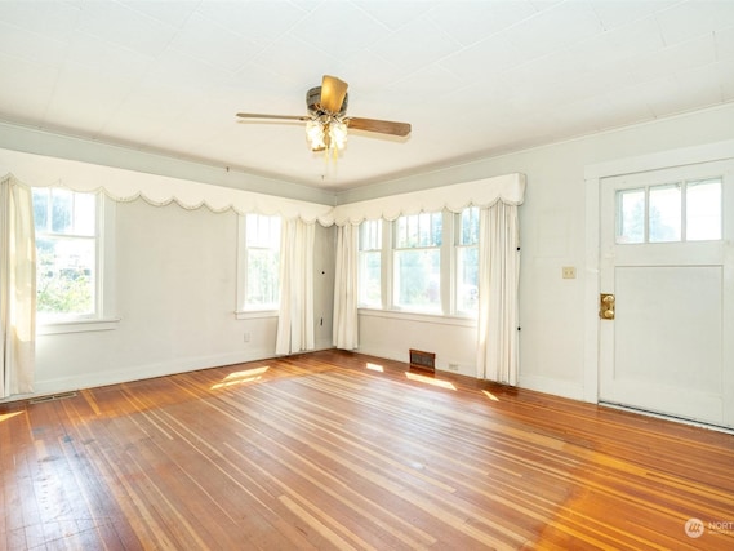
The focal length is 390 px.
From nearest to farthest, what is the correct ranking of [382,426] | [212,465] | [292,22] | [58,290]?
1. [292,22]
2. [212,465]
3. [382,426]
4. [58,290]

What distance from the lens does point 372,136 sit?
3.88m

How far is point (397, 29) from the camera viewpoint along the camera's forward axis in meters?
2.21

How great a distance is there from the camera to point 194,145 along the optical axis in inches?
169

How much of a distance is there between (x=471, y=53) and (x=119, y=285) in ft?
13.9

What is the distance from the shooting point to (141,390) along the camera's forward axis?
416cm

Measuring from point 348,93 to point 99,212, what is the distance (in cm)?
319

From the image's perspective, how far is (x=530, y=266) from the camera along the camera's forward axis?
428 cm

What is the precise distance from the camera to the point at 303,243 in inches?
237

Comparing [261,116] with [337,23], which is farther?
[261,116]

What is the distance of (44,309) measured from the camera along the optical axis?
3.98 metres

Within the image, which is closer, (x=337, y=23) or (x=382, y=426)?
(x=337, y=23)

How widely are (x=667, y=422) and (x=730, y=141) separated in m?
2.38

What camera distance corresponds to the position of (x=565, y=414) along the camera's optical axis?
3510 mm

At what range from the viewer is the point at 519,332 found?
14.2 feet

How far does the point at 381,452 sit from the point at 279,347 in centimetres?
323

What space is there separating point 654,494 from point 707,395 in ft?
5.09

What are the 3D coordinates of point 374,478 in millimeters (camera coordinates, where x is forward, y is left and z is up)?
(2416, -49, -1261)

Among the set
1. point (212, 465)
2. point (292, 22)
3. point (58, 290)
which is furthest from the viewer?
point (58, 290)

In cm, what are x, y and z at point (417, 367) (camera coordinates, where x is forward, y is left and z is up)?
(528, -69, -125)

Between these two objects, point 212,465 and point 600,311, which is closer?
point 212,465

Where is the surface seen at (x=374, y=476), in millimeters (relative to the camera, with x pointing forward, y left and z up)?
(2432, -49, -1261)

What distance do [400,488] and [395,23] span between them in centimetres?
267
